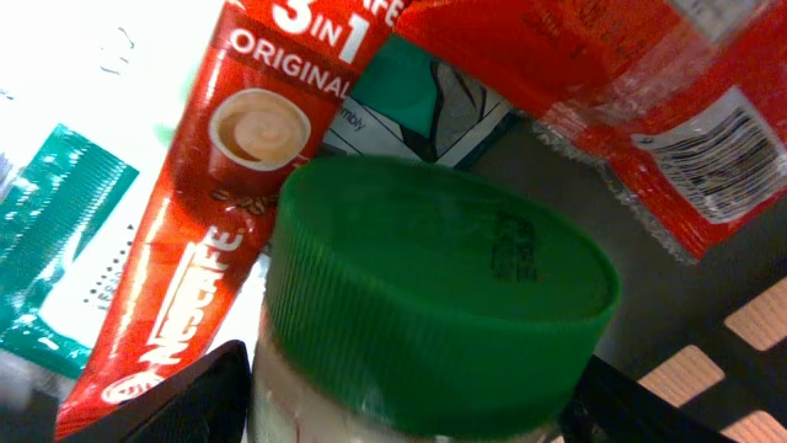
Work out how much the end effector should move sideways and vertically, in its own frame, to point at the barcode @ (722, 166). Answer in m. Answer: Move 0.077 metres right and 0.043 metres up.
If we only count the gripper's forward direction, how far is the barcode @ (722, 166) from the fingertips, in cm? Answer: Still 1.8 centimetres.
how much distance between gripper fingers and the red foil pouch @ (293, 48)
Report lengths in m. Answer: 0.072 metres away.
